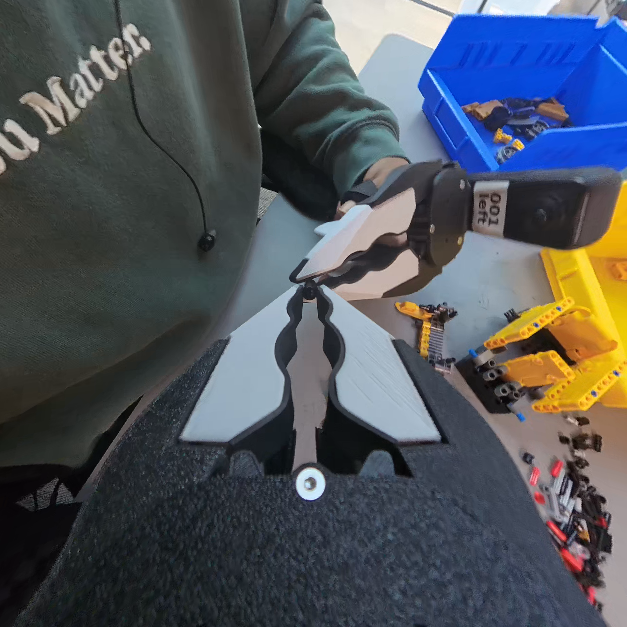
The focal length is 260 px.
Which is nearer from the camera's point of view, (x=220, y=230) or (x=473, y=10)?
(x=220, y=230)

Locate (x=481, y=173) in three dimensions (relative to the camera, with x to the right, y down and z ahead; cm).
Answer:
(13.1, -10.9, 20.4)

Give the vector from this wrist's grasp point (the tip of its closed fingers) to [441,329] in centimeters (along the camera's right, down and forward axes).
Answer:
(13.5, 3.2, 12.6)

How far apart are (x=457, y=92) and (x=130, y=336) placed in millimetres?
557

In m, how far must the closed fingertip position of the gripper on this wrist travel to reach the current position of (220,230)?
0.142

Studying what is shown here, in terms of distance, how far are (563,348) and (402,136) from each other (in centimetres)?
34.5

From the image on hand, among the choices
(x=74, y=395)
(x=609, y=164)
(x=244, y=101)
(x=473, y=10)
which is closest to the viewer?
(x=74, y=395)

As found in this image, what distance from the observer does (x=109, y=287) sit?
0.167 meters

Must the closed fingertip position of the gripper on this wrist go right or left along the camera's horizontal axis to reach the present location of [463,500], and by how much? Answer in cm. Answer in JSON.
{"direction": "right", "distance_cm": 3.0}

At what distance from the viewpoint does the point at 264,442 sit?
0.224ft

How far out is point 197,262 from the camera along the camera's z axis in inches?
8.89

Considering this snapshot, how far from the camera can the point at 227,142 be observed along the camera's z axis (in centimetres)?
23.7

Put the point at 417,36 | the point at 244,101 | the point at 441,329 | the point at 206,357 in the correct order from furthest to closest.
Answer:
the point at 417,36
the point at 441,329
the point at 244,101
the point at 206,357

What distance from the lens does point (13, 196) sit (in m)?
0.118

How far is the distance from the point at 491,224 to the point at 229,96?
235 millimetres

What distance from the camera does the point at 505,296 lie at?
0.312m

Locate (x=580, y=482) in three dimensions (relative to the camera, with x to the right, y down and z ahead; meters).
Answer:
(0.246, 0.156, 0.243)

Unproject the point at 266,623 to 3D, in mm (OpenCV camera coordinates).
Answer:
(-7, 43, 37)

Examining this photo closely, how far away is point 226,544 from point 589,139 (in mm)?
473

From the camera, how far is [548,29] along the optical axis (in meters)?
0.369

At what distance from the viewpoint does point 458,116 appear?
0.339 meters

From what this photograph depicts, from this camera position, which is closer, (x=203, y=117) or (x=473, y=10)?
(x=203, y=117)

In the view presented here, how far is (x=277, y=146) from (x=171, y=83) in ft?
0.548

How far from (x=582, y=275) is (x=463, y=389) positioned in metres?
0.171

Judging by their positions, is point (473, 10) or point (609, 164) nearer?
point (609, 164)

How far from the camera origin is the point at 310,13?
0.268 metres

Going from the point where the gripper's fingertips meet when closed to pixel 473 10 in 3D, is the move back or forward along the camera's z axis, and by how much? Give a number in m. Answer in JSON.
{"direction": "forward", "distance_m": 1.462}
